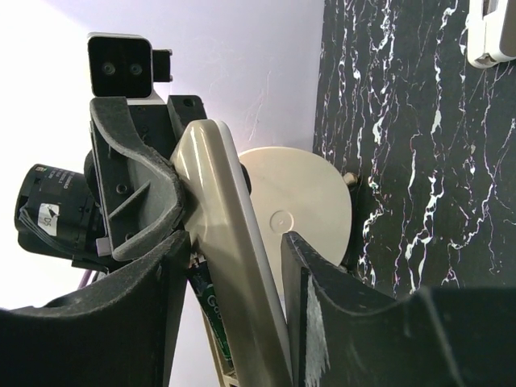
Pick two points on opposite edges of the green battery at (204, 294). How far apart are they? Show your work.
Physical size ≈ 3.8 cm
Edge pixels: (194, 260), (221, 351)
Apparent size = √((221 − 194)² + (351 − 260)²) = 95 px
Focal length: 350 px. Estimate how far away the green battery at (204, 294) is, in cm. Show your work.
Depth = focal length × physical size ÷ apparent size = 350 × 3.8 ÷ 95 = 14.0 cm
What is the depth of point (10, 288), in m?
0.679
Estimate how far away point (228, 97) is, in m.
0.762
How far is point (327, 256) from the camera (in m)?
0.549
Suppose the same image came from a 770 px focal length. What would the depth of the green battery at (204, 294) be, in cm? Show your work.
Depth = focal length × physical size ÷ apparent size = 770 × 3.8 ÷ 95 = 30.8 cm
